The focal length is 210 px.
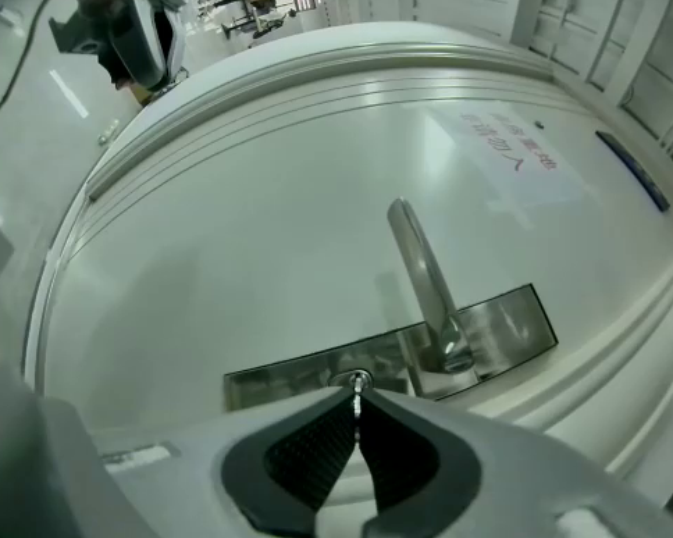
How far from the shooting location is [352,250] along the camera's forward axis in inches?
8.67

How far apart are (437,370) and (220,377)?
20.8 cm

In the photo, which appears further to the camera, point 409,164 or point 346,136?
point 346,136

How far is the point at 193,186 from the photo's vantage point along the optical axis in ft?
1.189

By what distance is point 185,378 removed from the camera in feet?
0.643

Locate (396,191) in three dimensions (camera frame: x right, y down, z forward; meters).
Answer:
(0.073, -0.098, 0.245)

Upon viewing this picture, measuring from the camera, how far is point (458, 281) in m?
0.180

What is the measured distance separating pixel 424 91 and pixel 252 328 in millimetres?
569

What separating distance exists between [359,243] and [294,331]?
0.367ft

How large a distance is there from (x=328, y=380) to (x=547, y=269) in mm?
252

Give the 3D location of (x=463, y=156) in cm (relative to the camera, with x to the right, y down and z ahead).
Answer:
(18.1, -16.9, 25.3)

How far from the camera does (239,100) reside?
0.530m

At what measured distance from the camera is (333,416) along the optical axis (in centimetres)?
8.1

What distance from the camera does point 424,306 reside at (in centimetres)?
12.6

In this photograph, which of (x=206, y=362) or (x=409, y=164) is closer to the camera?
(x=206, y=362)

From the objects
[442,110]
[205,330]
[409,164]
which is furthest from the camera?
[442,110]

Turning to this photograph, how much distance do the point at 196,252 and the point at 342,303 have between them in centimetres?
22.8

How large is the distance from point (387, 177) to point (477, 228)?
0.132 meters

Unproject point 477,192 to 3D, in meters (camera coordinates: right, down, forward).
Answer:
(0.174, -0.099, 0.221)

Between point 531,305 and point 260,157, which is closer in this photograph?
point 531,305

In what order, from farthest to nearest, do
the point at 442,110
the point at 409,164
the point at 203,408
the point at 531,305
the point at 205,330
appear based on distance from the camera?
the point at 442,110
the point at 409,164
the point at 205,330
the point at 203,408
the point at 531,305

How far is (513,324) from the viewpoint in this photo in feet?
0.473

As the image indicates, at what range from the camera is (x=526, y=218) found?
0.191m
